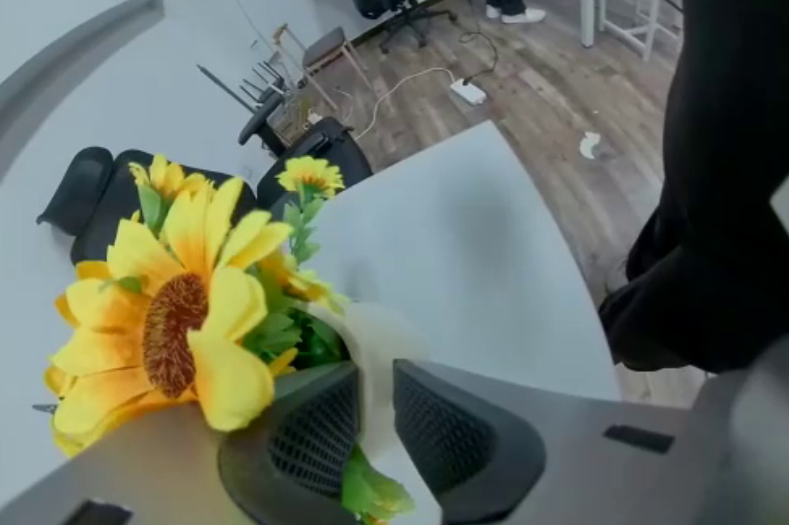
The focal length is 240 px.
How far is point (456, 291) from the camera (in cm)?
15.1
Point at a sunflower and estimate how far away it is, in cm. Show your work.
Position in the image: (308, 176)
Endpoints: (284, 170), (343, 184)
Span in the image = √((343 − 284)² + (184 − 170)²) = 61 px
True span ≈ 3.5 cm
Distance from the camera = focal length × true span ÷ span in the image = 240 × 3.5 ÷ 61 = 13.8 cm
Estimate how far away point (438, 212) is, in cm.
17.5
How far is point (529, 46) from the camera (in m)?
1.062
